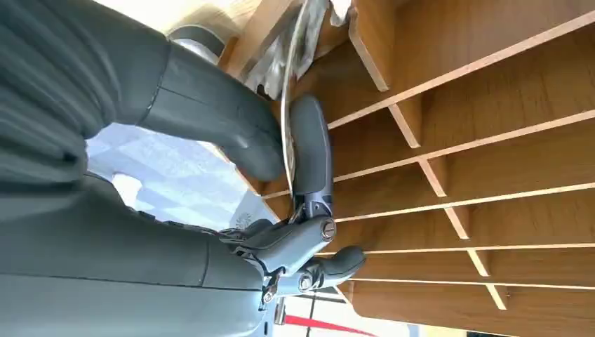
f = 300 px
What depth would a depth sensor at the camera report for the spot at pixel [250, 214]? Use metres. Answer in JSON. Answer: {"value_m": 1.43}
